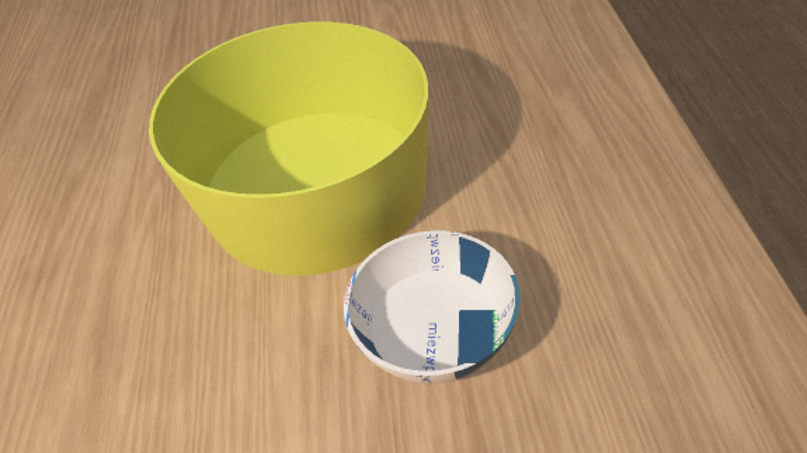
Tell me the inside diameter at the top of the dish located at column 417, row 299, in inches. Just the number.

2.7

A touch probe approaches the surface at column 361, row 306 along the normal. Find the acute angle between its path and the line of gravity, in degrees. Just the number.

69

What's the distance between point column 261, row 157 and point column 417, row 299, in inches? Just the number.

5.2

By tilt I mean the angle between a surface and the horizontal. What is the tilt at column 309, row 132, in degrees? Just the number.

0

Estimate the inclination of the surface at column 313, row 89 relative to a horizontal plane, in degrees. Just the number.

83

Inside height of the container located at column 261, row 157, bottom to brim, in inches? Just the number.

2.1

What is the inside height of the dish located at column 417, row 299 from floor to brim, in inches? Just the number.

0.7

